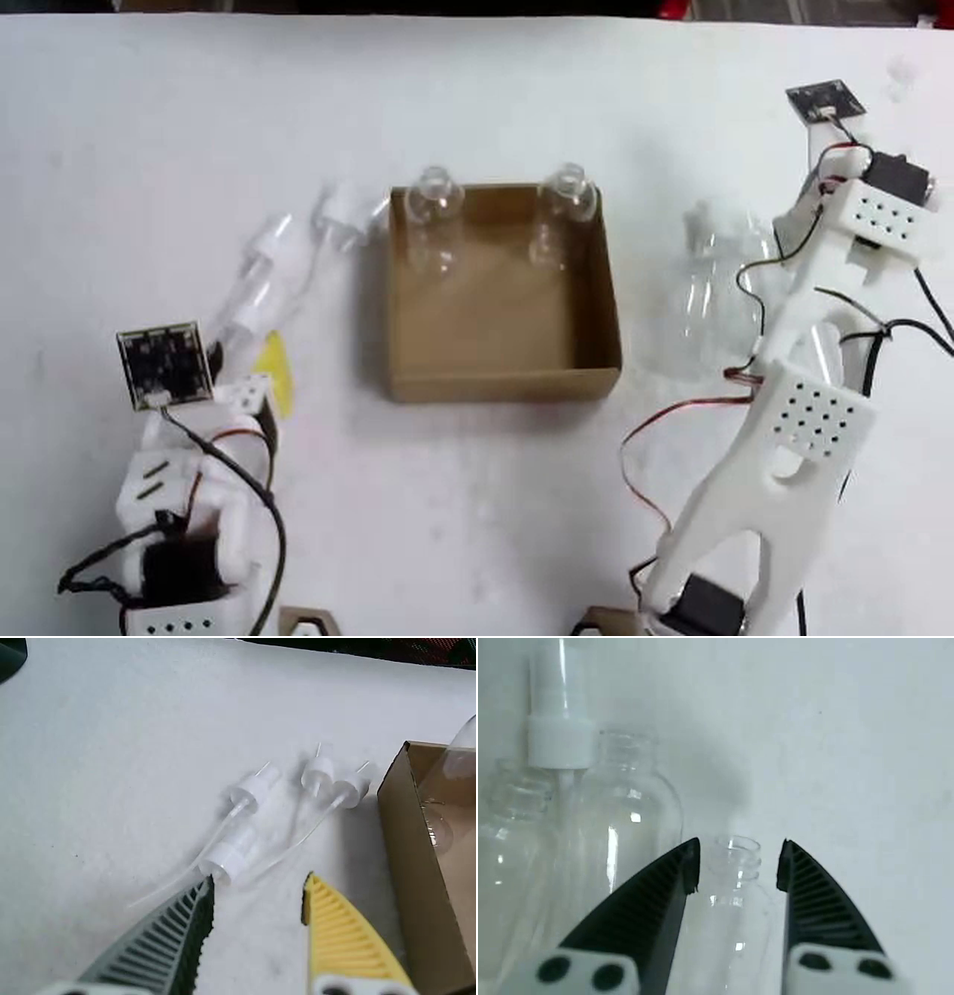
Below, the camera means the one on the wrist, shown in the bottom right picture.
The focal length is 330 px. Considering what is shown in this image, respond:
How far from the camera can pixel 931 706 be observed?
15.6 cm

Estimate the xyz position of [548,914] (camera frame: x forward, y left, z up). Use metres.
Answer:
(0.152, 0.078, -0.044)

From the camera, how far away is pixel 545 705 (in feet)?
0.426

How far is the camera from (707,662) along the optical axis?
142 mm

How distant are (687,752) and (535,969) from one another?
98 millimetres

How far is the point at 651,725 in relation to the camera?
140 millimetres

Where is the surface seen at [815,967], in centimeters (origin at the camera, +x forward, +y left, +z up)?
(7.7, -2.1, -3.4)

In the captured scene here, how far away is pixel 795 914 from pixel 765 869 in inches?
2.66

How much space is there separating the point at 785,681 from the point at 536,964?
13.6 centimetres

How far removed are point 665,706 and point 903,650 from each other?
0.108 metres

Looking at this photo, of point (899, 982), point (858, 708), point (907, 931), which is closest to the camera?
point (899, 982)

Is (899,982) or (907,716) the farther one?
(907,716)

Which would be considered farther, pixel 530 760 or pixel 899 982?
pixel 530 760

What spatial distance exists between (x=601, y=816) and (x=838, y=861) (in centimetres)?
11.7

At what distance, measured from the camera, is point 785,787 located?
159 mm

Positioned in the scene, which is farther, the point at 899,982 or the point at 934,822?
the point at 934,822

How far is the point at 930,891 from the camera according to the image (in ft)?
0.593

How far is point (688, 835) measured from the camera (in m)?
0.154

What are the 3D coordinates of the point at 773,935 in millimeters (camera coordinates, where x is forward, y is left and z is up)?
(173, -26, -61)

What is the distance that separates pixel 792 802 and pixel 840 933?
81 mm

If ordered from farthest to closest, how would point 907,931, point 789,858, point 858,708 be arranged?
point 907,931, point 858,708, point 789,858

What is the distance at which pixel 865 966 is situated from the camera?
7.7cm

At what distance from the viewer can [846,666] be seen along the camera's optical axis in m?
0.148
